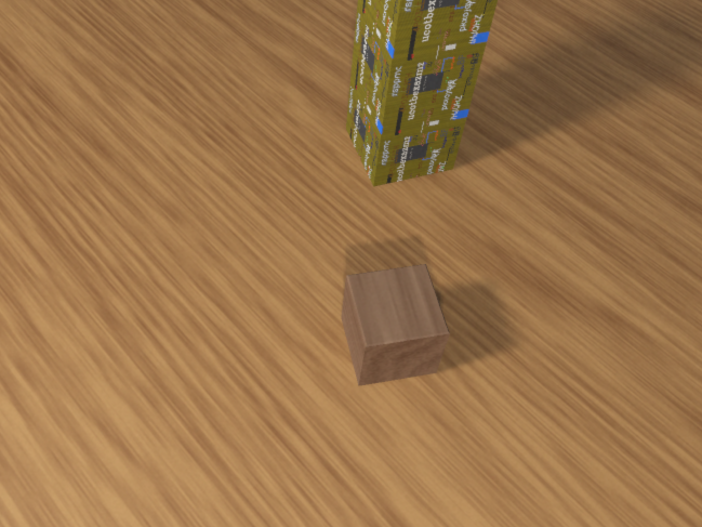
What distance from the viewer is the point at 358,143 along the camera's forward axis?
60.7 centimetres

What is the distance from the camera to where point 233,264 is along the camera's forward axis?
1.785 ft

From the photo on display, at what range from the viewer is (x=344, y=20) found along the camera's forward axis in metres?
0.715

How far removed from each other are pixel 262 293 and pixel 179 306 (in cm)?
5.7

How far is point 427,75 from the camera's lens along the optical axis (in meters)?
0.519

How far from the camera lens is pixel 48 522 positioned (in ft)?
1.415

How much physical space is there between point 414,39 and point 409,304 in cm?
16.8

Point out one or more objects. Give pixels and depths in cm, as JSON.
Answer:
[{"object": "block", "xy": [393, 324], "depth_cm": 46.4}]

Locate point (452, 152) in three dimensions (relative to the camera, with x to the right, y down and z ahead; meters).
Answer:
(0.078, -0.086, 0.595)

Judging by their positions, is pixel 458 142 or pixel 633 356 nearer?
pixel 633 356

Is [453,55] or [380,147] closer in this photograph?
[453,55]

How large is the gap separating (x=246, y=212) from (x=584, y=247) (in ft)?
0.831

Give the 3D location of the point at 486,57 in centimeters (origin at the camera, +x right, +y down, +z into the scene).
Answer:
(12.2, -18.5, 69.7)

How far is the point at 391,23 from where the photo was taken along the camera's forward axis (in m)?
0.483

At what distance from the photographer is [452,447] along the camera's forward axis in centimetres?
47.6

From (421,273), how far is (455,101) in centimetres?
14.0

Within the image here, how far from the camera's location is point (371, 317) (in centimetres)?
46.5

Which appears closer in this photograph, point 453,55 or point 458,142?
point 453,55
